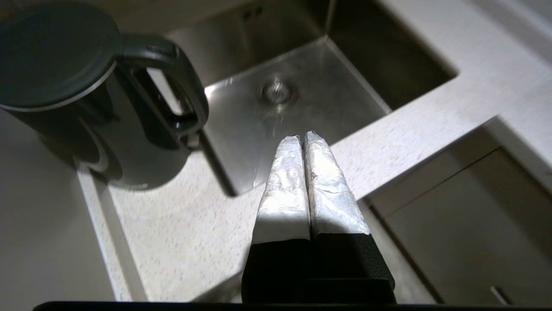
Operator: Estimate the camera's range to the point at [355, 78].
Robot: About 0.762 meters.
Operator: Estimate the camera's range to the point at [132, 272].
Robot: About 0.382 meters.
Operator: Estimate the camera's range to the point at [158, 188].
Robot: About 0.456 meters.
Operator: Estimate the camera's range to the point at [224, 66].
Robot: About 0.710 meters.
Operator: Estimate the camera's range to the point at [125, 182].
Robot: About 0.412 meters.
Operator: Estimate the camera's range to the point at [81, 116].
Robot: About 0.274 meters.
